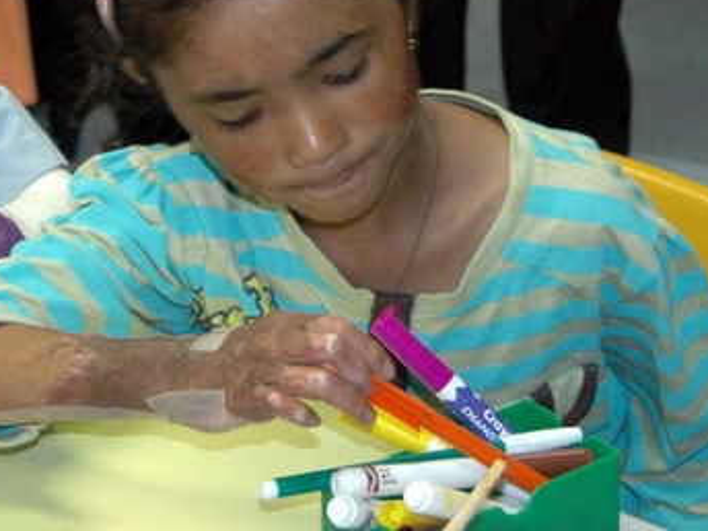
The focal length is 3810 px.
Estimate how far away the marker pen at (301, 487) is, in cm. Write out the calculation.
Opposite edges: (259, 491), (331, 476)
Real size across the view: about 3.7 cm
Size in the image = sqrt((331 - 259)^2 + (491 - 476)^2) = 74 px
Distance from the camera = focal length * real size / size in the image = 3810 * 3.7 / 74 = 190.5 cm
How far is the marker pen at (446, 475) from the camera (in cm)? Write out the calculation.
Opposite edges: (330, 485), (587, 463)
Real size across the view: about 12.5 cm
Size in the image = sqrt((587 - 330)^2 + (485 - 463)^2) = 258 px
Distance from the camera = focal length * real size / size in the image = 3810 * 12.5 / 258 = 184.6 cm
